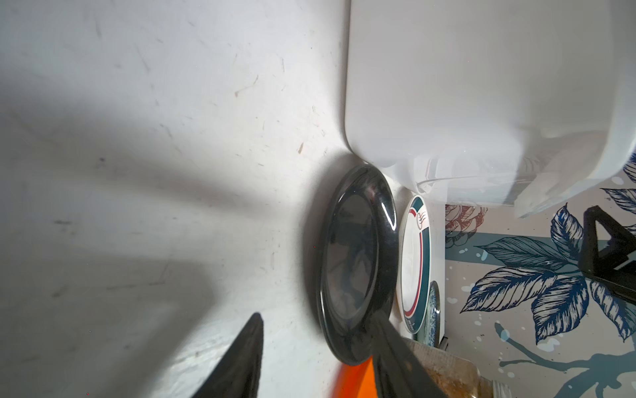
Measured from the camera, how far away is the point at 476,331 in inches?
25.38

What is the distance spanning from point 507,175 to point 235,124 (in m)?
0.19

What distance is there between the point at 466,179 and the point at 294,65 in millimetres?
170

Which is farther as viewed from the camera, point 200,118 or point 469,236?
point 469,236

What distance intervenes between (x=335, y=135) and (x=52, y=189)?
15.3 cm

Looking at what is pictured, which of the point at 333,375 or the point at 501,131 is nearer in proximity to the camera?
the point at 501,131

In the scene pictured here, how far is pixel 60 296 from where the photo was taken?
6.4 cm

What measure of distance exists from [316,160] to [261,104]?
0.05m

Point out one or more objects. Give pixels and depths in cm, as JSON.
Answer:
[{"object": "black plate", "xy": [354, 261], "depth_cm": 18.8}]

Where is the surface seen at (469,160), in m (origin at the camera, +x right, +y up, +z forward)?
(0.104, 0.021, 0.152)

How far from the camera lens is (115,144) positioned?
7.2 centimetres

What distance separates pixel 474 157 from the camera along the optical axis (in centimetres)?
14.3

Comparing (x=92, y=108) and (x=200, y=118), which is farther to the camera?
(x=200, y=118)

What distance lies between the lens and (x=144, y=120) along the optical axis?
79 mm

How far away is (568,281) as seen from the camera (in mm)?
550

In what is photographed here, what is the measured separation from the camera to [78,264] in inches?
2.61

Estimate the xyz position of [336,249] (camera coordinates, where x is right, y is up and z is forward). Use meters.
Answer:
(0.015, -0.038, 0.166)

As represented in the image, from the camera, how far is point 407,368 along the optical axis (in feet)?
0.21
